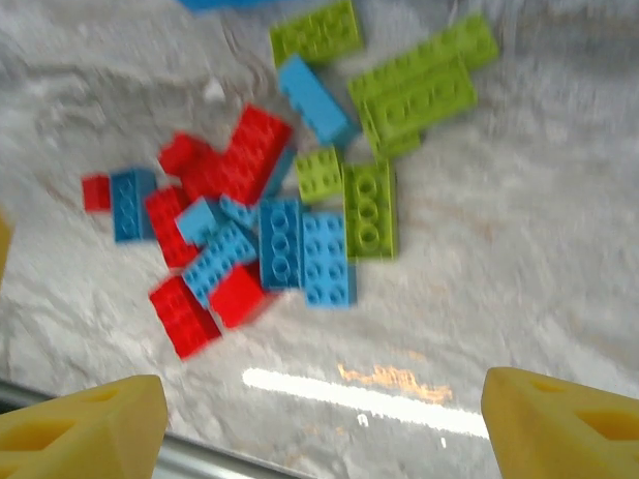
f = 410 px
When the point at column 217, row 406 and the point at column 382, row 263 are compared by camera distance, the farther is the point at column 217, row 406.
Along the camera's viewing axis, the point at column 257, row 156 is 27.1 centimetres out.
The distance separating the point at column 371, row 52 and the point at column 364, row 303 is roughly 17.8 centimetres.
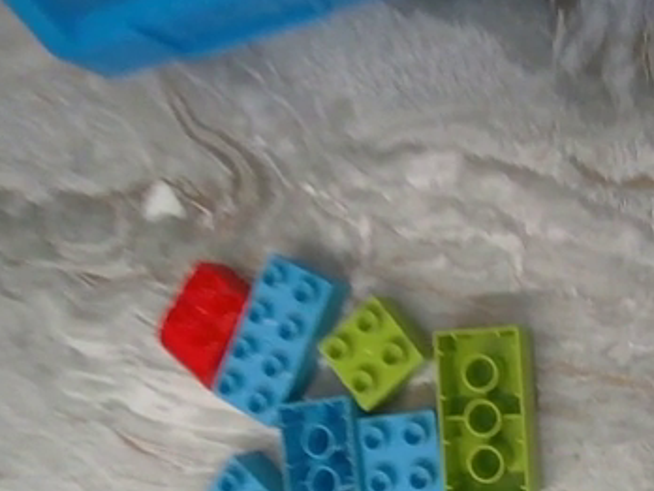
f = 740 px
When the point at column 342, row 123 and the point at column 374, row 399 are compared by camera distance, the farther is the point at column 342, row 123.
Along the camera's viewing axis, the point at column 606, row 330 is 25.6 centimetres out.
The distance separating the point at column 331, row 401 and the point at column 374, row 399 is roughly 1.7 centimetres.
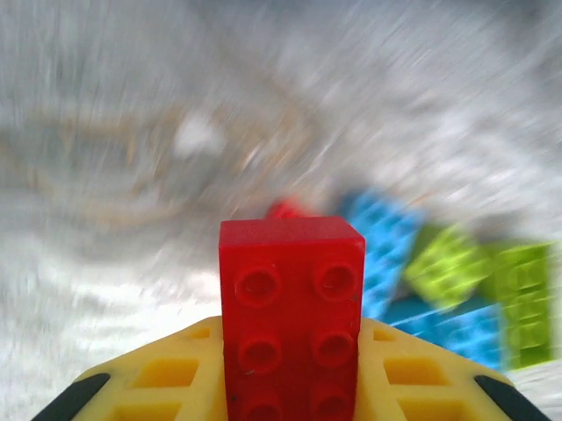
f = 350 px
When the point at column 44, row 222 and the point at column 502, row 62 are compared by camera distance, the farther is the point at column 502, row 62.
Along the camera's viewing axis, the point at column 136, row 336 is 15.4 centimetres out.
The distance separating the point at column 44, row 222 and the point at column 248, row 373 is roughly 12.6 centimetres.
